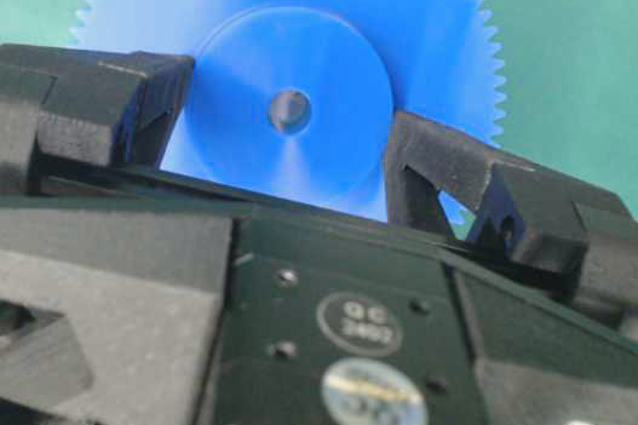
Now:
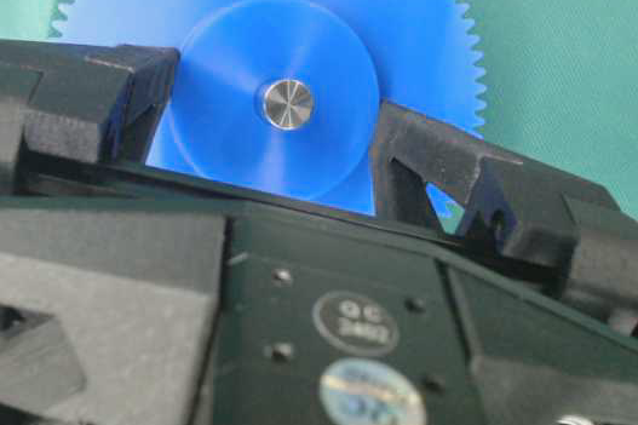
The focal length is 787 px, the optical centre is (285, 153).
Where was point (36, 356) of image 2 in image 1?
moved
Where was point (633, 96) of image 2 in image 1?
[631, 85]
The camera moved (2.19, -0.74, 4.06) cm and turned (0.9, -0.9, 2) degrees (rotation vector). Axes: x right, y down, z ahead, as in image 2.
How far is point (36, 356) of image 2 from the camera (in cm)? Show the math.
Same point in image 1: it moved, so can't triangulate
Depth by eye: about 9.3 cm
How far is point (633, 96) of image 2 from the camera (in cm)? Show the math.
Same point in image 1: (631, 85)
Lens distortion: small
Without the rotation = (631, 85) rotated by (-0.9, 0.9, -2) degrees = (643, 85)
Shift in y = 85 - 96 = -11 px
Pixels from centre = 85 - 153 = -68 px
Depth = (focal length * move down - pixels from centre * move ahead) / shift = (787 * (-0.74) - (-68) * 4.06) / (-11) = (-582.38 - (-276.08)) / (-11) = -306.3 / (-11) = 27.8 cm
